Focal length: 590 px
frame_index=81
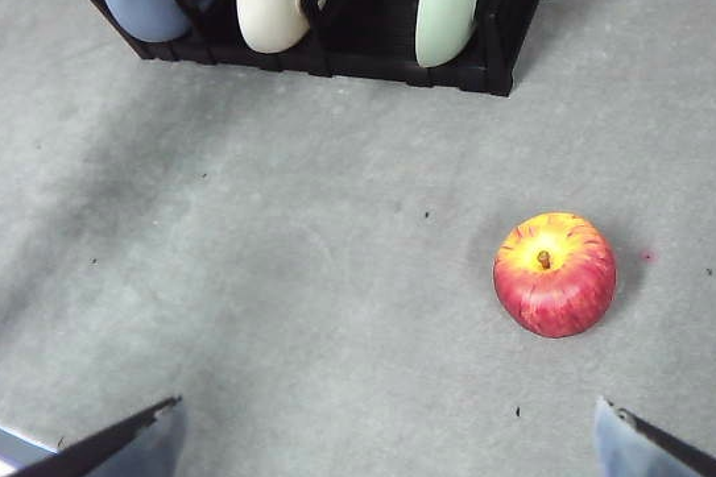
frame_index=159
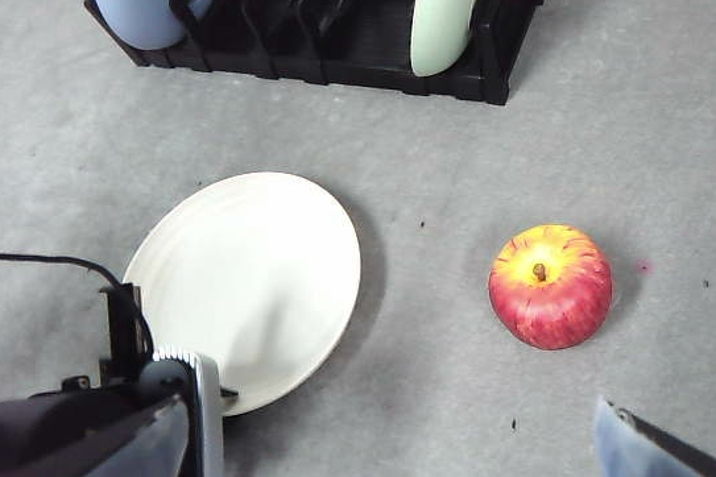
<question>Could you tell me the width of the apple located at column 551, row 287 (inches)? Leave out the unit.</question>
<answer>2.8</answer>
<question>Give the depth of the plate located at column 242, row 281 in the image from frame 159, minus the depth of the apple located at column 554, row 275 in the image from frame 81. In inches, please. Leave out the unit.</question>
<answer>5.4</answer>
